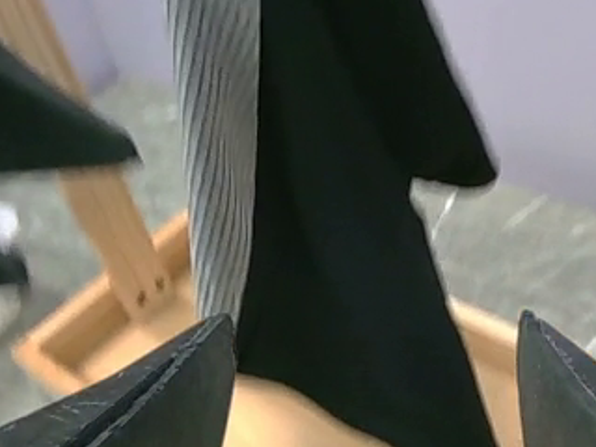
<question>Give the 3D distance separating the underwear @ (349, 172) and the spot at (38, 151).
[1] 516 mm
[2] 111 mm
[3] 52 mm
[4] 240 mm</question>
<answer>[2] 111 mm</answer>
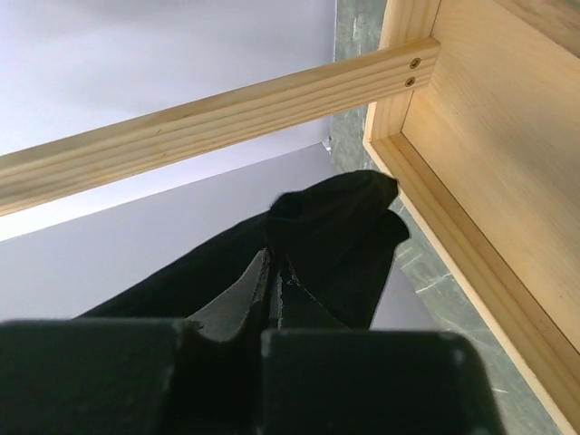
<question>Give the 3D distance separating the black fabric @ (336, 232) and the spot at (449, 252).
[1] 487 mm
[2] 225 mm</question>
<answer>[2] 225 mm</answer>
